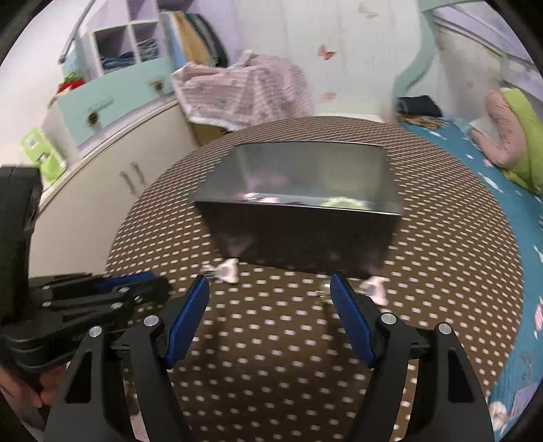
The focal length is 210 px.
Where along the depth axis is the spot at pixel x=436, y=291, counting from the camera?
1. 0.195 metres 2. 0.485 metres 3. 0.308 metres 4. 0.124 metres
4
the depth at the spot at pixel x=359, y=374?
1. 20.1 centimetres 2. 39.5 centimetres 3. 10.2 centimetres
3
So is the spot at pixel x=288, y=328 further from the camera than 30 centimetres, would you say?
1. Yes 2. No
2
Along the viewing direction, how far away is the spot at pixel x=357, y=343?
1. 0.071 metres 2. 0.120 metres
1
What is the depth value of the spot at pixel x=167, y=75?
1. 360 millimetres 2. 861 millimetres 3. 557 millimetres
2
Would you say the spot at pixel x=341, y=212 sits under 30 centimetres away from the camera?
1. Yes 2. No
1
